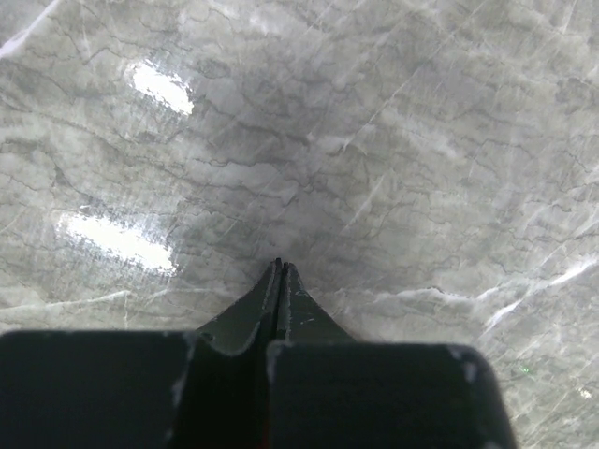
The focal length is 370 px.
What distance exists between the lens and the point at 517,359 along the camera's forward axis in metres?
0.192

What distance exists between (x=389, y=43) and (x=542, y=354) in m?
0.178

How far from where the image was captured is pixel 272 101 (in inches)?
5.23

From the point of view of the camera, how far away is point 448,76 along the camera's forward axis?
0.141m

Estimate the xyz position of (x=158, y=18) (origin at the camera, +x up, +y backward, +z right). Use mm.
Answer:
(69, -119, -46)

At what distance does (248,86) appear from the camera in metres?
0.130

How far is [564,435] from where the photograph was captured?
0.216m

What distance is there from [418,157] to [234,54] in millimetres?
81

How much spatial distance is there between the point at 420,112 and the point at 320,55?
0.148 ft

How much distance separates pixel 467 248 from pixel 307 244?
74 mm

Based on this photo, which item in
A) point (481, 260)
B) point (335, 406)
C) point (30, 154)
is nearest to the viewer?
point (335, 406)

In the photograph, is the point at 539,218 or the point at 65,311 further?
the point at 539,218

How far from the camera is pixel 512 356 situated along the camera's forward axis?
0.626ft

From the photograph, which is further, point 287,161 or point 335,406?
point 287,161

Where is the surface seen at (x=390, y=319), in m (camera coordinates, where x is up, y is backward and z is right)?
(-0.043, -0.170, 0.043)

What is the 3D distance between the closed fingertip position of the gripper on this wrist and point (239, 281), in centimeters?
1.9

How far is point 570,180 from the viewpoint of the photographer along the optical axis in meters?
0.164

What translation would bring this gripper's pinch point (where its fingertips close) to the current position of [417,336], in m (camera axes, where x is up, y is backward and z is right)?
(-0.035, -0.027, 0.064)

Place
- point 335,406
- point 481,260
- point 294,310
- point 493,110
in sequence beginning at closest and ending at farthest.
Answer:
point 335,406, point 294,310, point 493,110, point 481,260

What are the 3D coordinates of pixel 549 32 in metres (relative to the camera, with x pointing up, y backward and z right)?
(0.077, -0.142, 0.099)

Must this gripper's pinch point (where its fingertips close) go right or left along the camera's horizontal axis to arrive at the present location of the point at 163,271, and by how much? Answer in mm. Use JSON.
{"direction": "left", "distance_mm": 48}

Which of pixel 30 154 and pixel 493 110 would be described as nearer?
pixel 30 154

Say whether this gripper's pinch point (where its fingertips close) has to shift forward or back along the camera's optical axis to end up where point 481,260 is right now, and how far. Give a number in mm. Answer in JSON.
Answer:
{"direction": "forward", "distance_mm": 20}

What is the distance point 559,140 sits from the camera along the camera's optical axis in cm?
15.7

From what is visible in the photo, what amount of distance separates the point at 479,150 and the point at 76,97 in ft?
0.505

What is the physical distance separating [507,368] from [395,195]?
12.0 centimetres

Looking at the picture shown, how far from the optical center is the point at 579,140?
0.159 meters
